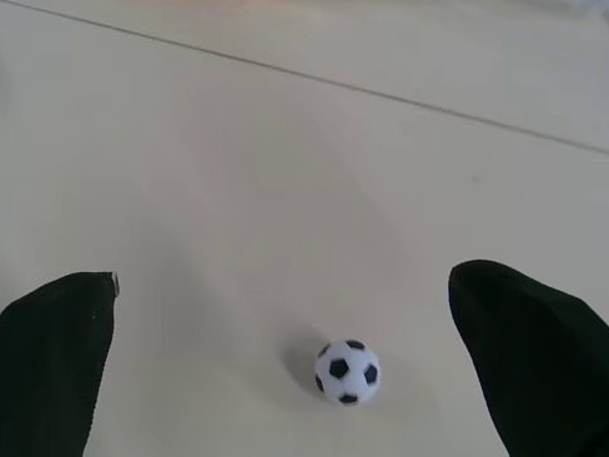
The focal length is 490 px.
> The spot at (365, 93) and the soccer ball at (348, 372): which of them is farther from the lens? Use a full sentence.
Of the spot at (365, 93) and the soccer ball at (348, 372), the camera is farther from the spot at (365, 93).
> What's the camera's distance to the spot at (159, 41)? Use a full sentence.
The estimated depth of the spot at (159, 41) from the camera is 30.5 cm.
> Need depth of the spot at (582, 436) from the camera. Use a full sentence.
Relative to the camera, the spot at (582, 436) sits at a depth of 6.5 cm.
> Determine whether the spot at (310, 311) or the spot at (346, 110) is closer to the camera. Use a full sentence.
Comparing the spot at (310, 311) with the spot at (346, 110), the nearer to the camera is the spot at (310, 311).
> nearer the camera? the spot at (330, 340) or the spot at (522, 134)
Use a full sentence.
The spot at (330, 340) and the spot at (522, 134) differ in depth, and the closer of them is the spot at (330, 340).
